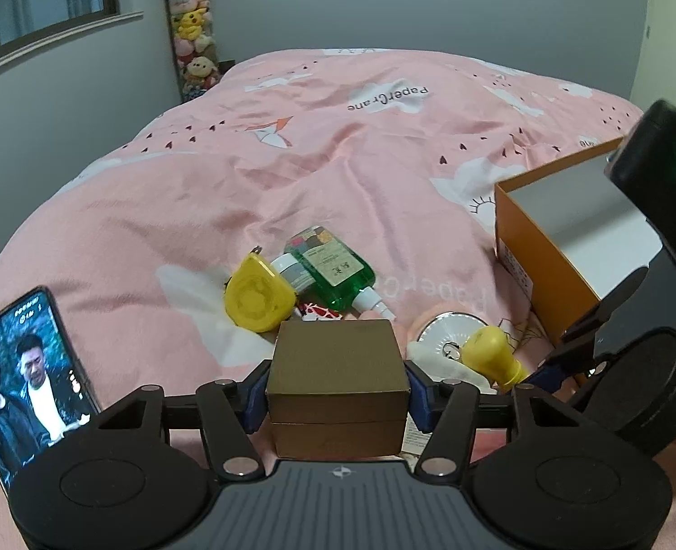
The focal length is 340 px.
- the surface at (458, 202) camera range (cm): 39
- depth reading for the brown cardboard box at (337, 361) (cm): 14
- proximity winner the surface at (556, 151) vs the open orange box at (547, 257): open orange box at (547, 257)
